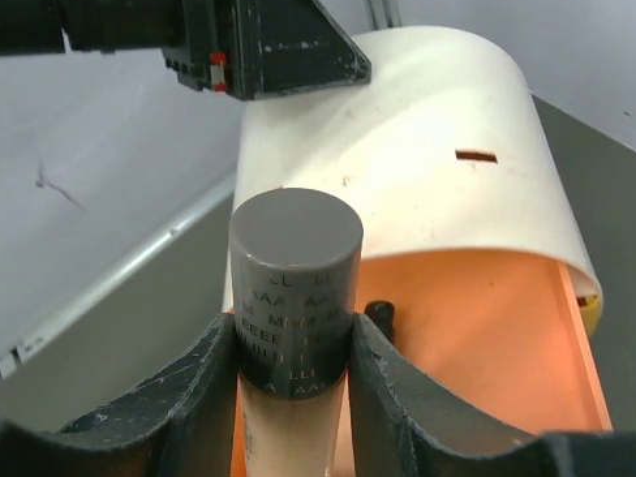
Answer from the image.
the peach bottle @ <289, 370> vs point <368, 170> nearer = the peach bottle @ <289, 370>
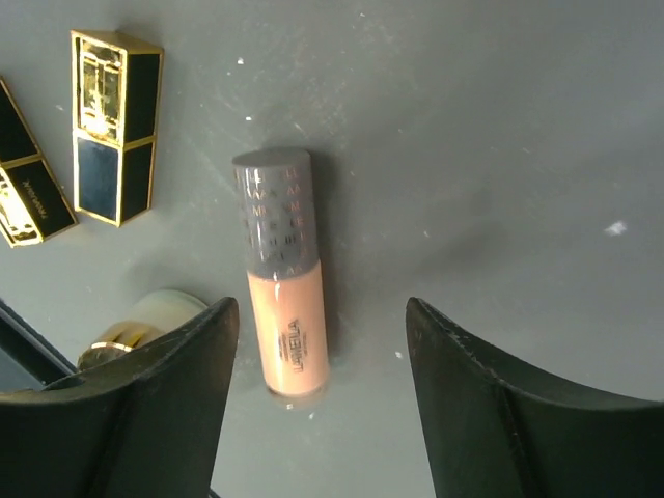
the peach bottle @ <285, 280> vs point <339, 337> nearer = the peach bottle @ <285, 280>
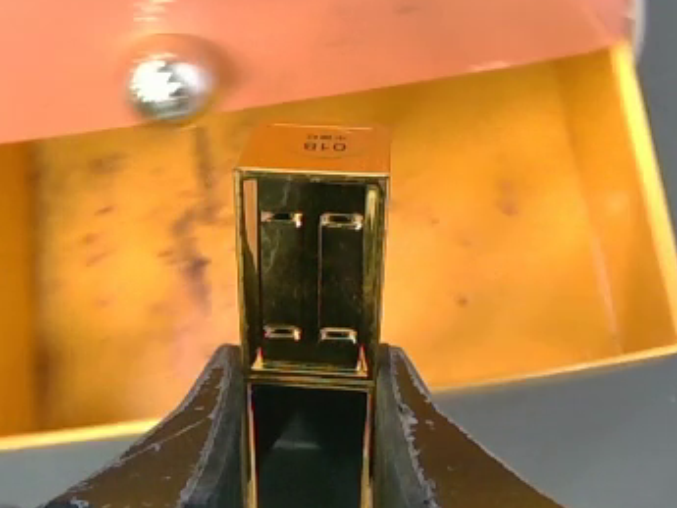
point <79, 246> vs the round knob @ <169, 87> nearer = the round knob @ <169, 87>
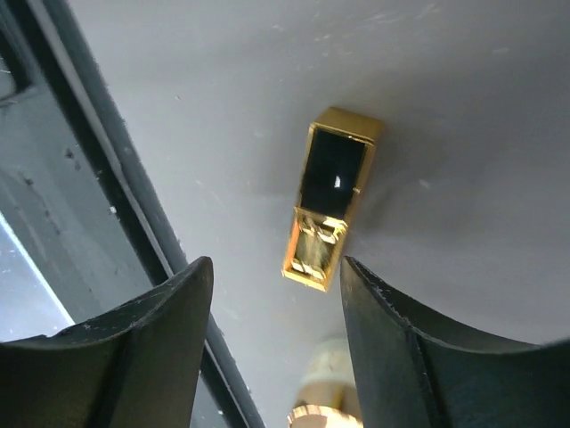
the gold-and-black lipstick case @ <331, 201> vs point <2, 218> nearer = the gold-and-black lipstick case @ <331, 201>
